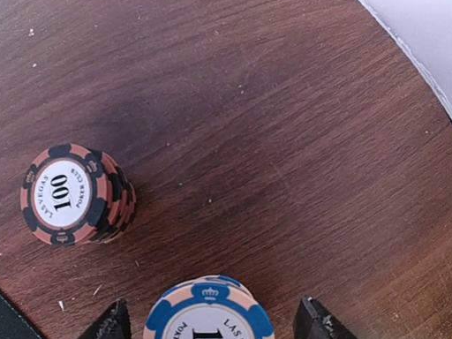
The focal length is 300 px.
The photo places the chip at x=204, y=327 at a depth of 3.1in.
